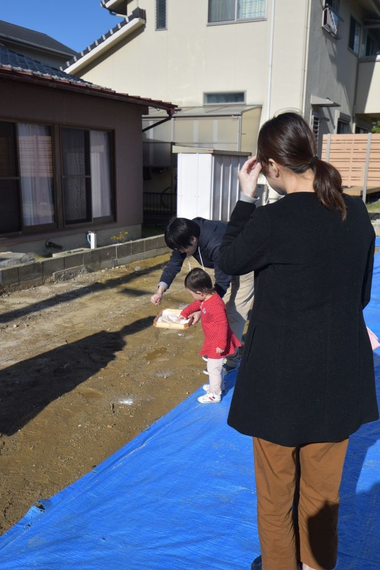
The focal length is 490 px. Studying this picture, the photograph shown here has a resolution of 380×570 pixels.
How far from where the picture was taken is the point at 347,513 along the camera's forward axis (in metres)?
2.39

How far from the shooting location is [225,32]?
1334 centimetres

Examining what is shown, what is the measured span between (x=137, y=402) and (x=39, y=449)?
91 cm

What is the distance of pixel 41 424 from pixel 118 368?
114 centimetres

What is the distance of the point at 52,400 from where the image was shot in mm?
4059

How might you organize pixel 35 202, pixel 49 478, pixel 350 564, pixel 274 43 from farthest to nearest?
pixel 274 43 → pixel 35 202 → pixel 49 478 → pixel 350 564

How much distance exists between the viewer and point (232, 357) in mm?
4418

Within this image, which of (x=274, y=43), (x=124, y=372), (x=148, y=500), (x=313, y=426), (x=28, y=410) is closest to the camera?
(x=313, y=426)

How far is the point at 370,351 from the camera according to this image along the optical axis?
1794 mm

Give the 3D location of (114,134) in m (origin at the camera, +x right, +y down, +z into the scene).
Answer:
(-1.48, -2.95, 9.71)

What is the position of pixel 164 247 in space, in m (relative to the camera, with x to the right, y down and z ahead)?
(-0.51, -0.75, 9.84)

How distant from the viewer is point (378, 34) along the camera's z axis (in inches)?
741

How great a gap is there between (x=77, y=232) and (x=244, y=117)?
592 cm

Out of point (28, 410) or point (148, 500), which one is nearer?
point (148, 500)

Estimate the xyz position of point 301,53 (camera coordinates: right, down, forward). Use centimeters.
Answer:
(283, -587, 1254)

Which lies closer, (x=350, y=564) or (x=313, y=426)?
(x=313, y=426)

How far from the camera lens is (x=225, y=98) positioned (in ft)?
45.4

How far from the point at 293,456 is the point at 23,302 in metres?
5.44

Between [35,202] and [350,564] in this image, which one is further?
[35,202]

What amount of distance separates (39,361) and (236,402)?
137 inches

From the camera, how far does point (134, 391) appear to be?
4246 millimetres

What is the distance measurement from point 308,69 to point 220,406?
460 inches

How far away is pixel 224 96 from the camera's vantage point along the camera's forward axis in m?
13.8
